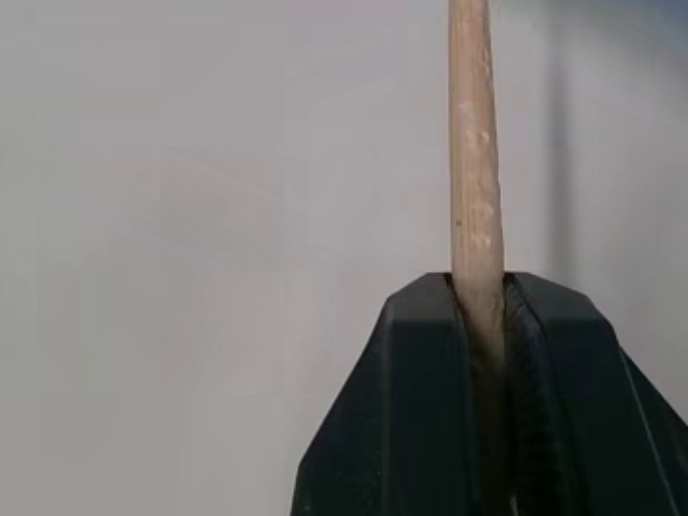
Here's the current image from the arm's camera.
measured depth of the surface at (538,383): 6.9 cm.
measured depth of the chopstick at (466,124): 10.1 cm.
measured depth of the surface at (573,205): 21.0 cm.
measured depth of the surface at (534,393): 7.0 cm.
